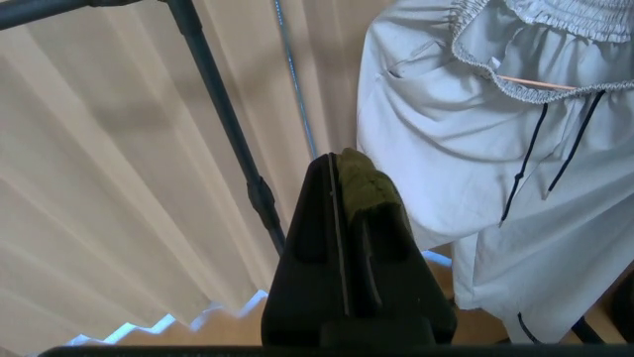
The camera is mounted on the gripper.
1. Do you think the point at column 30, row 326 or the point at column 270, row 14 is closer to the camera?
The point at column 270, row 14.
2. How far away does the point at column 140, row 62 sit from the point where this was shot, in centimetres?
49.8 centimeters.
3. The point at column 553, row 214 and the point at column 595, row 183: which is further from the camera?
The point at column 553, row 214.
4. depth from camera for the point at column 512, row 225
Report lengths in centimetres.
51.6 centimeters.
